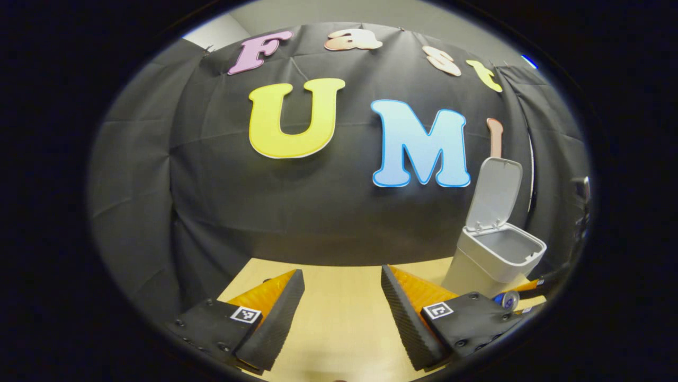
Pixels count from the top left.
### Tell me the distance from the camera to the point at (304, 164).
53.0 cm.

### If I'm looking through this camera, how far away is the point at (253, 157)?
The camera is 52.1 cm from the point at (253, 157).

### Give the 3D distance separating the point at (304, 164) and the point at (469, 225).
Straight line: 51.7 cm.

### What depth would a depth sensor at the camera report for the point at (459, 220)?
The point at (459, 220) sits about 53.2 cm away.

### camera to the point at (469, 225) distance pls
About 31.7 cm.

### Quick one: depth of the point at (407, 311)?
Close to 6.7 cm.

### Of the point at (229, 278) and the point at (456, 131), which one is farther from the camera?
The point at (229, 278).

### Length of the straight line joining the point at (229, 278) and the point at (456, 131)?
Around 121.9 cm, point to point.

